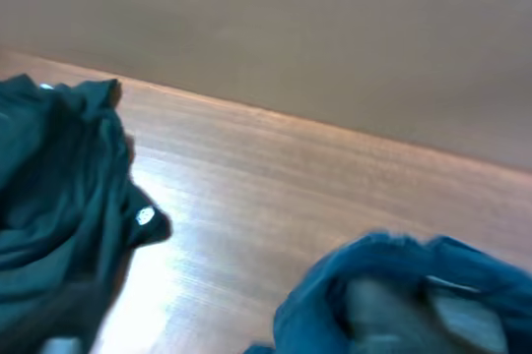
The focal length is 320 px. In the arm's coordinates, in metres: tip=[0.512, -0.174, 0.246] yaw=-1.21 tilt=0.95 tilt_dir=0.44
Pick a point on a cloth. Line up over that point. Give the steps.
Cloth: at (34, 211)
Going straight down, the gripper lands at: (253, 328)
Offset right in the picture ≈ -0.219 m
Offset up in the picture ≈ 0.104 m
Picture right, in the arm's axes = (cos(yaw), sin(yaw)) = (cos(-1.21), sin(-1.21)) = (0.353, -0.936)
Picture up, in the arm's axes = (-sin(yaw), cos(yaw)) = (0.936, 0.353)
Move = offset right × picture right + offset up × picture up = -0.219 × (0.353, -0.936) + 0.104 × (0.936, 0.353) = (0.020, 0.242) m
Goal = tip + move = (0.512, -0.174) + (0.020, 0.242) = (0.532, 0.068) m
Distance to move = √(0.020² + 0.242²) = 0.243 m
Lined up before moving (within 0.02 m)? 0.243 ≥ 0.02, so no
